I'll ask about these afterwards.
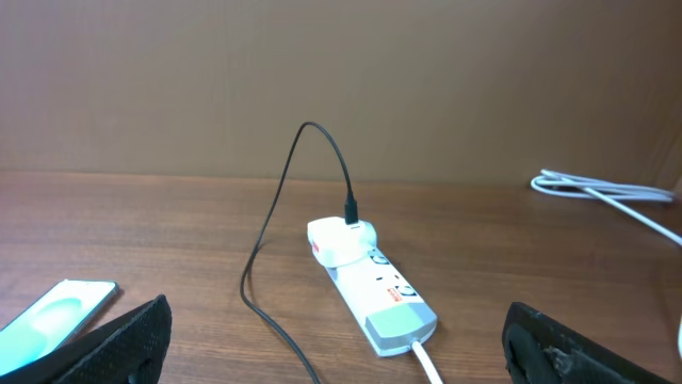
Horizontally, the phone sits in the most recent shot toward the left.
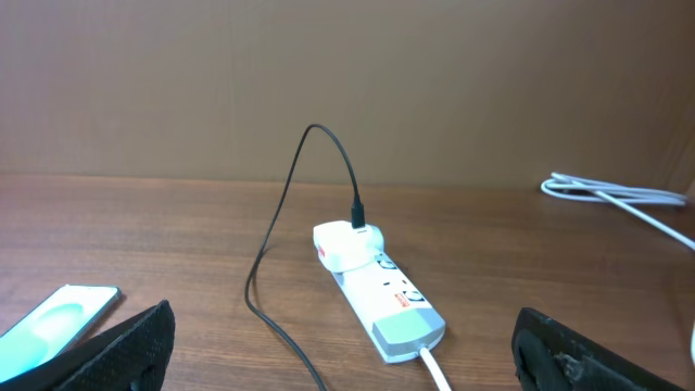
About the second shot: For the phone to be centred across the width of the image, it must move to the right.
